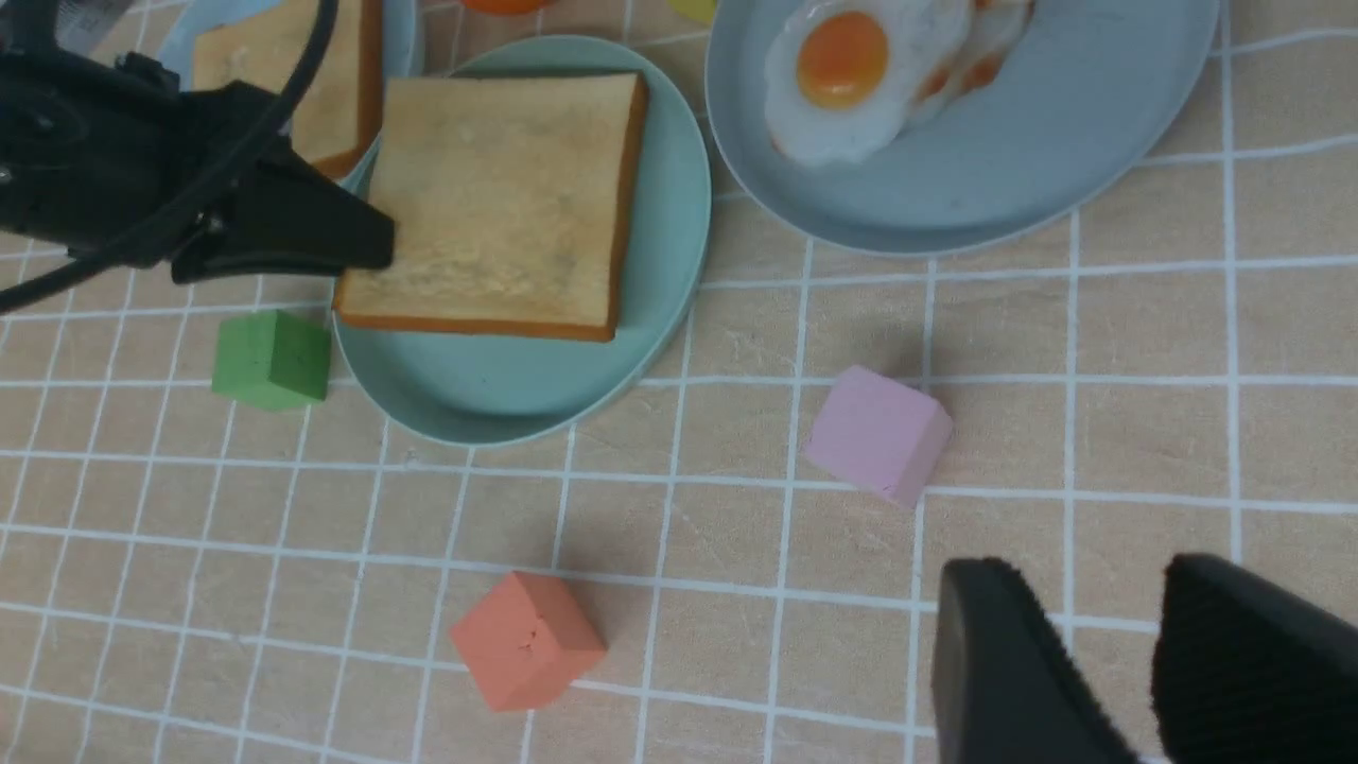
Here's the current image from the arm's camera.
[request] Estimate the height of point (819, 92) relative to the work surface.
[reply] about 18 mm
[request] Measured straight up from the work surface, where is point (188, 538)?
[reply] about 0 mm
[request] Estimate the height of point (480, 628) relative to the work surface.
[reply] about 34 mm
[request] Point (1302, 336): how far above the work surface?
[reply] about 0 mm
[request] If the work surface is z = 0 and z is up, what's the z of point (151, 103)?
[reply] about 146 mm
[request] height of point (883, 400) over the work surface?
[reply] about 33 mm
